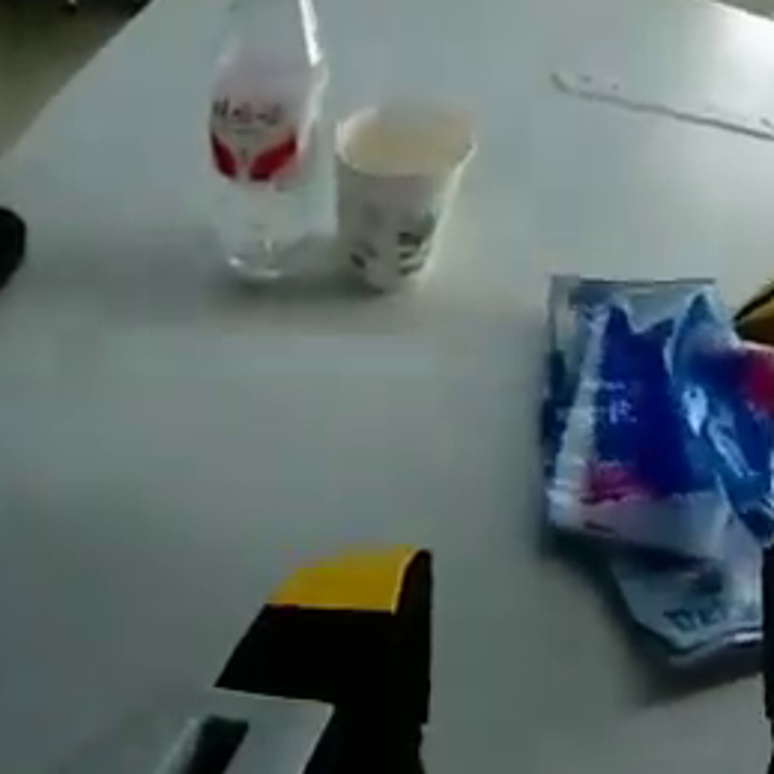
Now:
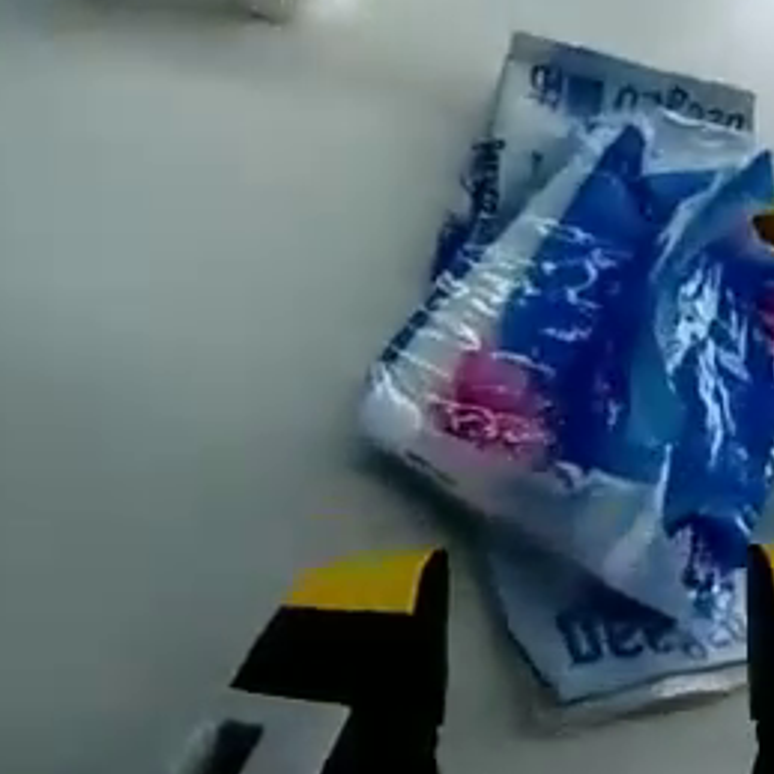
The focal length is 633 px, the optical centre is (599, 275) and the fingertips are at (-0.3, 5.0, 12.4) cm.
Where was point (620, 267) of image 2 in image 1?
[643, 391]
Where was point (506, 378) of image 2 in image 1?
[611, 473]
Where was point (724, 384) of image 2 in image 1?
[728, 437]
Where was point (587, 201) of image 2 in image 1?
[610, 362]
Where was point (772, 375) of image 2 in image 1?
[754, 423]
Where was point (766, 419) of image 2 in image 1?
[761, 451]
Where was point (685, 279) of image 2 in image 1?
[683, 388]
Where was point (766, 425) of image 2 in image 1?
[762, 454]
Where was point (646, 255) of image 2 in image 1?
[658, 379]
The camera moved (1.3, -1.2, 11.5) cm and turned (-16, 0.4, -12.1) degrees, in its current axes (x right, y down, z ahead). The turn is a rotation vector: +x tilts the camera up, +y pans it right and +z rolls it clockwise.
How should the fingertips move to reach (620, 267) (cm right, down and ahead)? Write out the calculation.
In image 1: (643, 391)
Lens distortion: too large to triangulate
Estimated depth ≈ 17.6 cm
Right of the camera = (x - centre x) × depth / focal length = (620 - 599) × 17.6 / 633 = 0.6 cm
Down from the camera = (y - centre y) × depth / focal length = (267 - 275) × 17.6 / 633 = -0.2 cm
Offset = (right, down, depth) - fingertips = (0.6, -0.2, 17.6) - (-0.3, 5.0, 12.4) = (0.9, -5.2, 5.2) cm
Is that point where the fingertips would close? no
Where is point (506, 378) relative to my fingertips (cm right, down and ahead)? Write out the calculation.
In image 1: (611, 473)
Lens distortion: too large to triangulate
Estimated depth ≈ 15.1 cm
Right of the camera = (x - centre x) × depth / focal length = (506 - 599) × 15.1 / 633 = -2.2 cm
Down from the camera = (y - centre y) × depth / focal length = (378 - 275) × 15.1 / 633 = 2.5 cm
Offset = (right, down, depth) - fingertips = (-2.2, 2.5, 15.1) - (-0.3, 5.0, 12.4) = (-1.9, -2.5, 2.7) cm
Is that point where the fingertips would close? no
